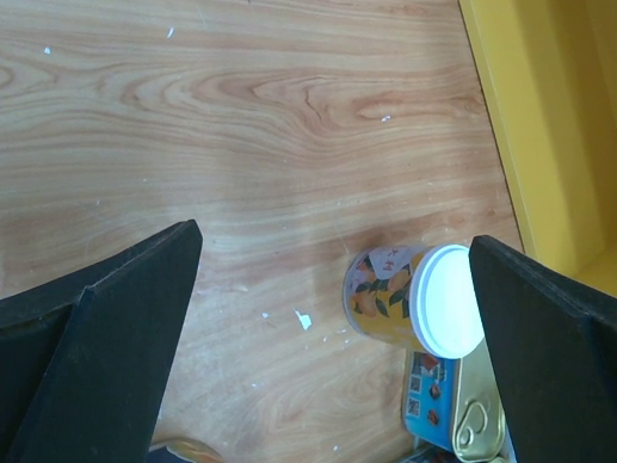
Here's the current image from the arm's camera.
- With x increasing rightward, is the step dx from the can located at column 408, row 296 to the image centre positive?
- No.
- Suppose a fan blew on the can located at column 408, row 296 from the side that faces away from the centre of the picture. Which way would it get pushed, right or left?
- Left.
